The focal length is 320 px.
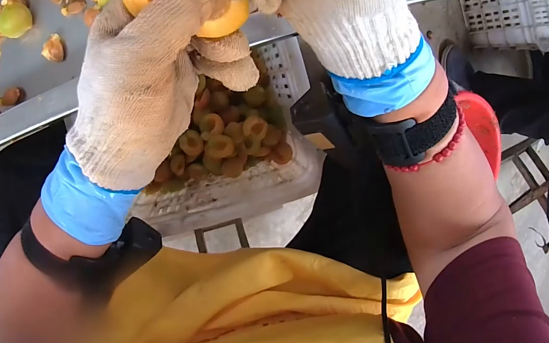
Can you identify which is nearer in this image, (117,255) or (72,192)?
(72,192)

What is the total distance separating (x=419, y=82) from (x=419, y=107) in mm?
14

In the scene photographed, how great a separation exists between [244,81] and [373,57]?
8.1cm

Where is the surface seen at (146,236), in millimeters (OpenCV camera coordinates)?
(-103, 56, 248)

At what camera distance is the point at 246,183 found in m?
0.564

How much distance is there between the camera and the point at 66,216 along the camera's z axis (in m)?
0.169

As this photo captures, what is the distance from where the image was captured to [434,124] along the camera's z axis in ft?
0.565

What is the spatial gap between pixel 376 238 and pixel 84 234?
260mm

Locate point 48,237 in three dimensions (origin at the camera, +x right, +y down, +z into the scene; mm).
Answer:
(-147, 49, 175)

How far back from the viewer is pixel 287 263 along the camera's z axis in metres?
0.332

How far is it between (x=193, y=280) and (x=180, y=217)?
15.1cm

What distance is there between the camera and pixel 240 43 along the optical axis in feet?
0.569

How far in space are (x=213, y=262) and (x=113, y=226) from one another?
7.74 inches

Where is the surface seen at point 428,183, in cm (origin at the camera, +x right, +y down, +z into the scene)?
(10.4, 1.1, 20.1)

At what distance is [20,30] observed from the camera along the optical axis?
226 mm

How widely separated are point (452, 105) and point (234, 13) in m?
0.146

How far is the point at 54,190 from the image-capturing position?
0.163 metres

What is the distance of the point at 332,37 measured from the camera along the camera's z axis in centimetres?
14.0

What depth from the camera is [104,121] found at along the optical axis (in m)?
0.148
